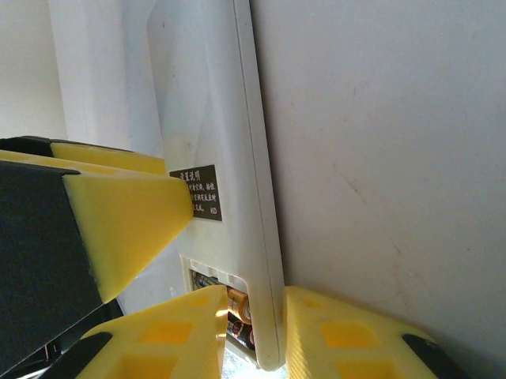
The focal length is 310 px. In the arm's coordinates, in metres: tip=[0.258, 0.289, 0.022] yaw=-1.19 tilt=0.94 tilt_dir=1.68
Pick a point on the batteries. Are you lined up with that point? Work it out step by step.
Batteries: at (240, 304)
Where the gripper would land if it went straight down: (255, 300)
Gap right in the image: about -0.003 m
Gap up in the image: about -0.001 m
Image right, in the arm's axes = (cos(yaw), sin(yaw)) = (cos(-1.19), sin(-1.19)) = (0.372, -0.928)
Image up, in the arm's axes = (-sin(yaw), cos(yaw)) = (0.928, 0.372)
Move = gap right * image right + gap up * image up = -0.003 * (0.372, -0.928) + (-0.001) * (0.928, 0.372) = (-0.002, 0.002) m
New position = tip + move = (0.258, 0.289) + (-0.002, 0.002) = (0.256, 0.291) m
Distance to move = sqrt((-0.002)^2 + 0.002^2) = 0.003 m
Lined up (within 0.02 m)? 0.003 < 0.02, so yes
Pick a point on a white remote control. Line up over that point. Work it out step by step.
White remote control: at (229, 143)
Where the gripper would land if it went straight down: (255, 300)
Gap right in the image: about -0.009 m
Gap up in the image: about 0.047 m
Image right, in the arm's axes = (cos(yaw), sin(yaw)) = (cos(-1.19), sin(-1.19)) = (0.372, -0.928)
Image up, in the arm's axes = (-sin(yaw), cos(yaw)) = (0.928, 0.372)
Move = gap right * image right + gap up * image up = -0.009 * (0.372, -0.928) + 0.047 * (0.928, 0.372) = (0.040, 0.026) m
New position = tip + move = (0.258, 0.289) + (0.040, 0.026) = (0.298, 0.315) m
Distance to move = sqrt(0.040^2 + 0.026^2) = 0.048 m
Lined up to begin with (within 0.02 m)? 0.048 >= 0.02, so no
